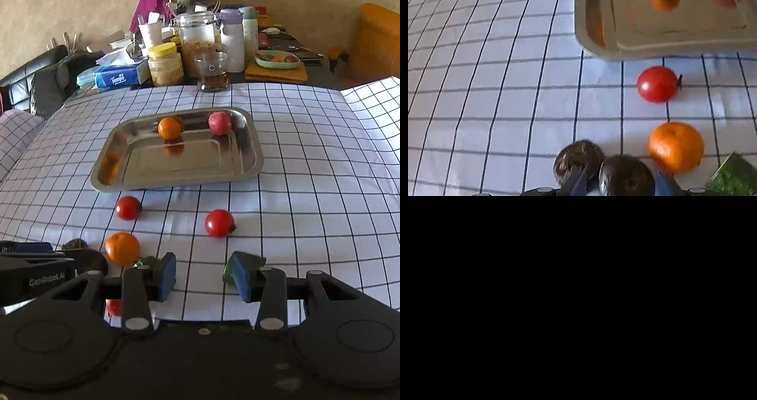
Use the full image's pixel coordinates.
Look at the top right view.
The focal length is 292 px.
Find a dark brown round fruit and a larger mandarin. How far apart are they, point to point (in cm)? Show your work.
Dark brown round fruit: at (626, 181), depth ≈ 20.4 cm
Larger mandarin: at (676, 146), depth ≈ 21.0 cm
Difference in the image plane ≈ 4.4 cm
Depth difference = 21.0 − 20.4 = 0.6 cm
Straight-line distance = √(difference in the image plane² + depth difference²) = √(4.4² + 0.6²) = 4.4 cm
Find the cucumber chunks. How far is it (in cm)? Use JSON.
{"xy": [735, 178], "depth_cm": 19.7}
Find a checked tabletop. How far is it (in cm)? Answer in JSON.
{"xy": [464, 49], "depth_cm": 31.2}
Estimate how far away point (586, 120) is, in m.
0.260
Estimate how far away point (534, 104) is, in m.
0.270
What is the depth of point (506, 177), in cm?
23.5
